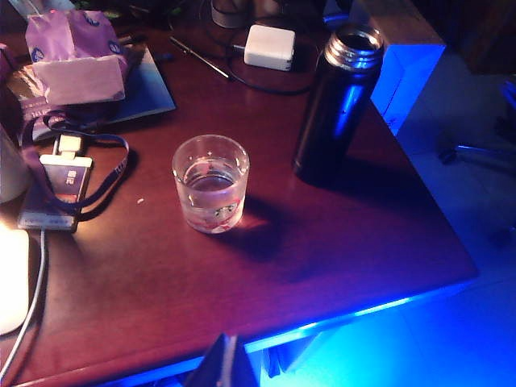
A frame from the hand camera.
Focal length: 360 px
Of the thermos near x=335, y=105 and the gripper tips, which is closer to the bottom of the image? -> The gripper tips are nearer the bottom of the image than the thermos near x=335, y=105.
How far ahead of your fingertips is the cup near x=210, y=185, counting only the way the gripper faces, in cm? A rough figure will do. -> About 32 centimeters.
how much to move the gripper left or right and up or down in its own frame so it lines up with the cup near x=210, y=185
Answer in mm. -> It's 58 millimeters left and 120 millimeters down.
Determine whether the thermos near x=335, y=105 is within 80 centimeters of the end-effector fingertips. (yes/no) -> Yes.
